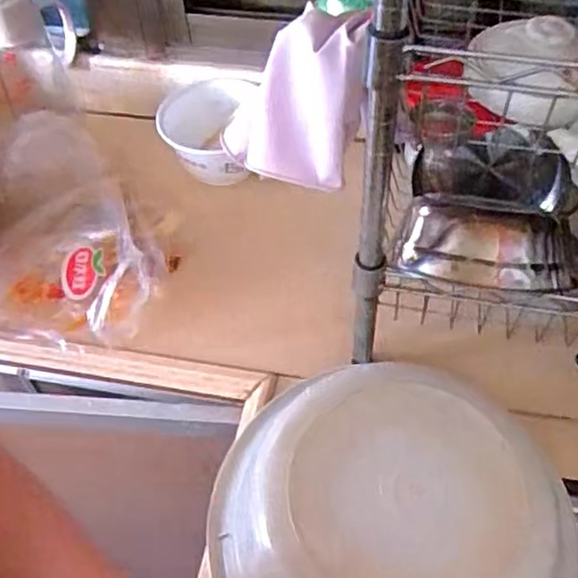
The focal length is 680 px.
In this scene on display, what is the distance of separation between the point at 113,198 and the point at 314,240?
8.54 inches

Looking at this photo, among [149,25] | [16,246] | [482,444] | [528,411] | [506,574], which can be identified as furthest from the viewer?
[149,25]

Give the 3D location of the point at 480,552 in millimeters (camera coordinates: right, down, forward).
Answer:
(124, 171, 444)

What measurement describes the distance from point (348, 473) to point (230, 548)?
5.05 inches

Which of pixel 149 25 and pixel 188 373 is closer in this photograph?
pixel 188 373

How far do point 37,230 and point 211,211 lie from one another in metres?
0.181

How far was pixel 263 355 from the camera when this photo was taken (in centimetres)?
65.9

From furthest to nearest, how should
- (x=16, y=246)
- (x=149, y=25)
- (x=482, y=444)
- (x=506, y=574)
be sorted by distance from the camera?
(x=149, y=25) > (x=16, y=246) > (x=482, y=444) > (x=506, y=574)

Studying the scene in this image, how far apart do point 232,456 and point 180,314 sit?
19.4 cm

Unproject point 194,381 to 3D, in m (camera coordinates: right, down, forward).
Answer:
(-0.089, 0.086, 0.644)

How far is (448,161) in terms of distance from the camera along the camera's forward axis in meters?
0.678

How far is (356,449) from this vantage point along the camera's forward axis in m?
0.488

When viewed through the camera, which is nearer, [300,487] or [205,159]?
[300,487]

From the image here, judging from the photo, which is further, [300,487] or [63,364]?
[63,364]

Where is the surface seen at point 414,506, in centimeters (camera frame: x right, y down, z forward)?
(8.5, 14.7, 46.4)

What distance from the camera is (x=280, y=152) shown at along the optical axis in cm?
47.4

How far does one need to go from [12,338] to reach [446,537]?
444mm

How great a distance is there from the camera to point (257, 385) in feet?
2.092

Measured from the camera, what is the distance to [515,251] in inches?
20.47

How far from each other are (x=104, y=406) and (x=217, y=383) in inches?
4.86

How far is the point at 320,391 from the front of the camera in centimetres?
52.9

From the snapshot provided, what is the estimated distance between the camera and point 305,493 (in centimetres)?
47.2

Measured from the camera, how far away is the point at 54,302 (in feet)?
2.178
